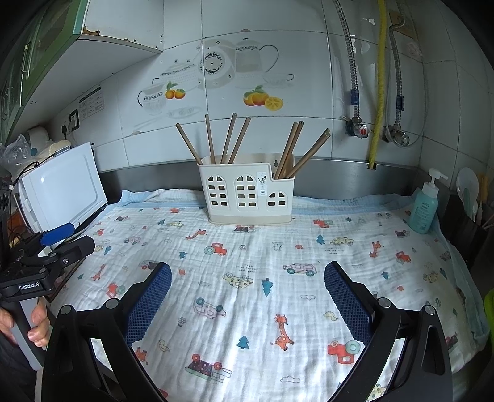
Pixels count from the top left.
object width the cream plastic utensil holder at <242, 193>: 7.4 in
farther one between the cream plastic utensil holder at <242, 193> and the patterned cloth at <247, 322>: the cream plastic utensil holder
